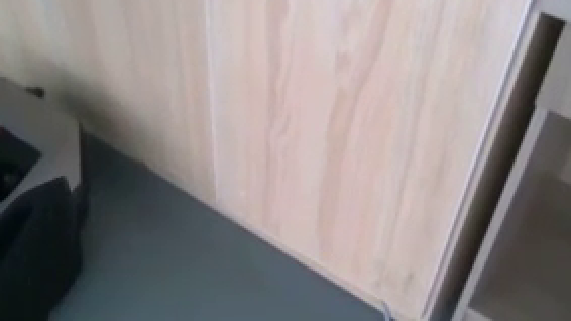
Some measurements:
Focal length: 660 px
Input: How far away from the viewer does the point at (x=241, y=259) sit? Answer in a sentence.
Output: The distance from the camera to the point at (x=241, y=259) is 1197mm.
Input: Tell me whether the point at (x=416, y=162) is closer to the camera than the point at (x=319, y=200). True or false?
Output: True
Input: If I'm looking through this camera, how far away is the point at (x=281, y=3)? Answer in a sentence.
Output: The estimated depth of the point at (x=281, y=3) from the camera is 857mm.
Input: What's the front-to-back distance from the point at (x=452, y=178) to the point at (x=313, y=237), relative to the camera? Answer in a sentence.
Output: Depth-wise, the point at (x=313, y=237) exceeds the point at (x=452, y=178) by 238mm.
